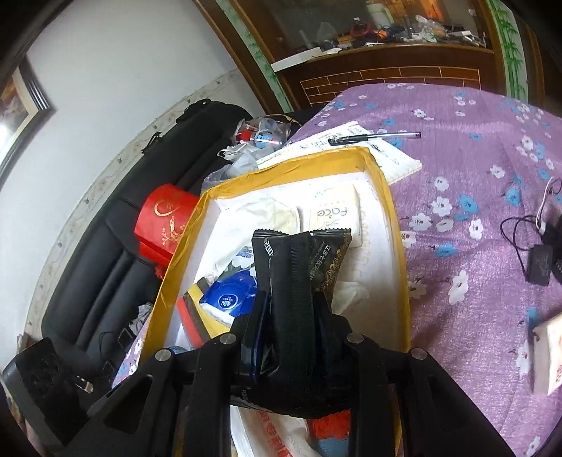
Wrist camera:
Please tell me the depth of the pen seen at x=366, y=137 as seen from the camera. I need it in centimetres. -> 27.6 cm
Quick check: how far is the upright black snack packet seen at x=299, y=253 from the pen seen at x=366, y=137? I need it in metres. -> 0.255 m
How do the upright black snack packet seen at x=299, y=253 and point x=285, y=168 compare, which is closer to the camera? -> the upright black snack packet seen at x=299, y=253
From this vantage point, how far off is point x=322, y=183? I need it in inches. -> 9.1 in
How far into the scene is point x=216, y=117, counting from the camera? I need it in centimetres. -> 104.3 cm
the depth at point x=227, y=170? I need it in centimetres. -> 85.9 cm
